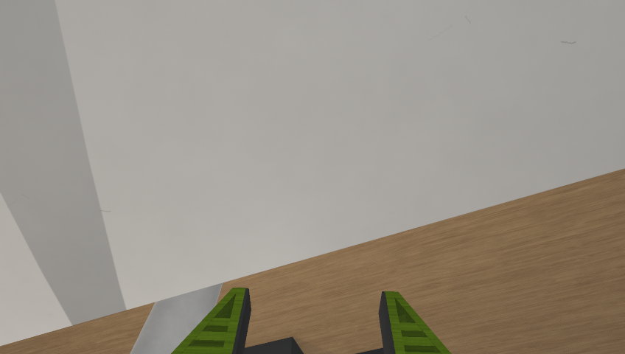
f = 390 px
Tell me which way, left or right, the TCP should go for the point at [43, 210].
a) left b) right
a
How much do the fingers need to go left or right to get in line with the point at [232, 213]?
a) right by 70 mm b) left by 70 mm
b
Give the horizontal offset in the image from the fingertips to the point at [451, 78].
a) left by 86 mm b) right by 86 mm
b
